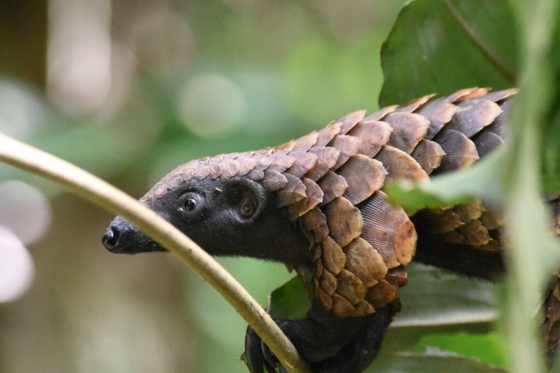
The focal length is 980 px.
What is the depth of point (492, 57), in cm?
45.8
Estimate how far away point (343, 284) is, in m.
0.395
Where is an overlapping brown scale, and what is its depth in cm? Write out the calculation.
Pixel: (388, 230)
Edges: (369, 199), (407, 263)
Size in pixels = √((407 − 369)² + (263 − 199)²) = 74 px
True size ≈ 3.0 cm
Depth = focal length × true size / size in pixels = 980 × 3.0 / 74 = 39.7 cm
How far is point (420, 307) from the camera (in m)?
0.475
